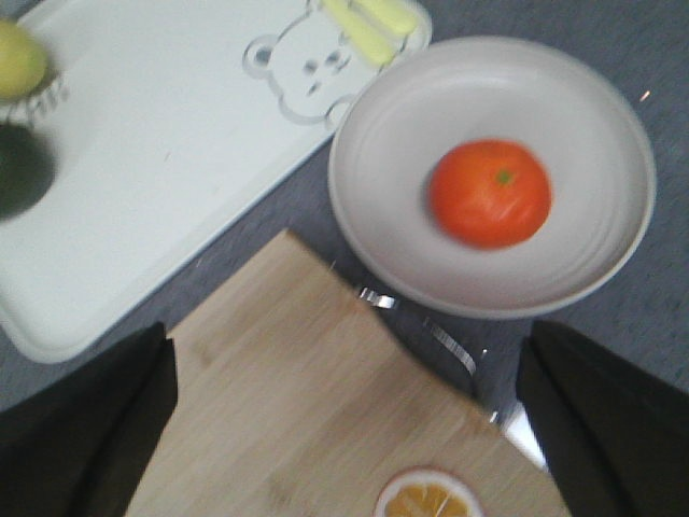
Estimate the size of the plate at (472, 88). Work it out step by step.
True span ≈ 19.1 cm
Edges: (358, 255), (627, 104)
Span in pixels = √((627 − 358)² + (255 − 104)²) = 308 px
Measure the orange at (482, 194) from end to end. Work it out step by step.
True span ≈ 6.9 cm
Edges: (428, 201), (549, 186)
Span in pixels = √((549 − 428)² + (201 − 186)²) = 122 px
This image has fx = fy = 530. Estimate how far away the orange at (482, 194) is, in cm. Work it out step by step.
Depth = focal length × true span ÷ span in pixels = 530 × 6.9 ÷ 122 = 30.0 cm
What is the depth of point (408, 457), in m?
0.303
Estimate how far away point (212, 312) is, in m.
0.341
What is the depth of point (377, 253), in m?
0.335
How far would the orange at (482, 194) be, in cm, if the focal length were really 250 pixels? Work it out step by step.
Depth = focal length × true span ÷ span in pixels = 250 × 6.9 ÷ 122 = 14.1 cm
